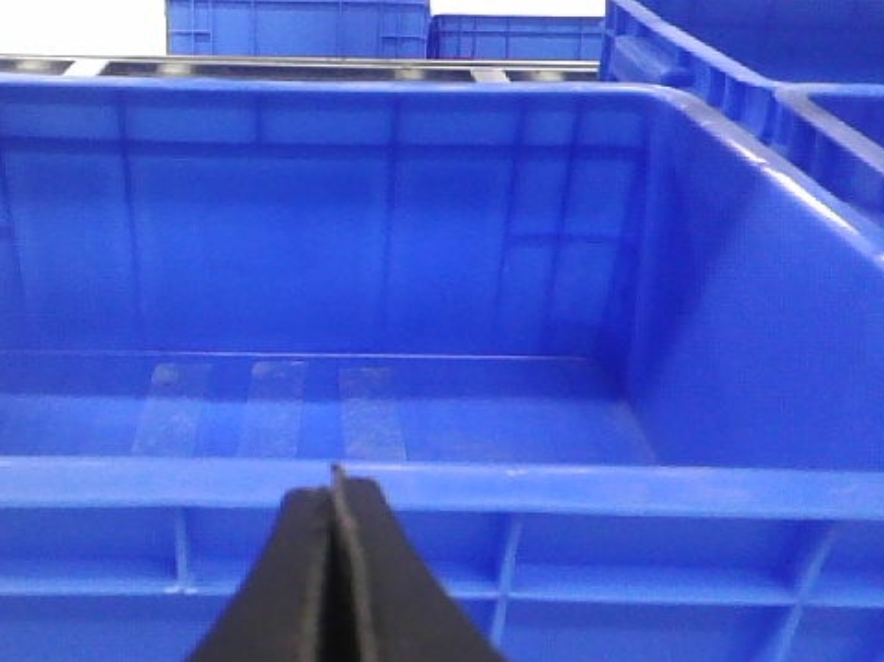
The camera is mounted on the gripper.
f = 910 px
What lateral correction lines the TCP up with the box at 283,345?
left: 2.5 cm

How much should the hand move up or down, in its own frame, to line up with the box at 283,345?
down: 13.5 cm

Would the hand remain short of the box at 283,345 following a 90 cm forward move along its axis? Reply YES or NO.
NO

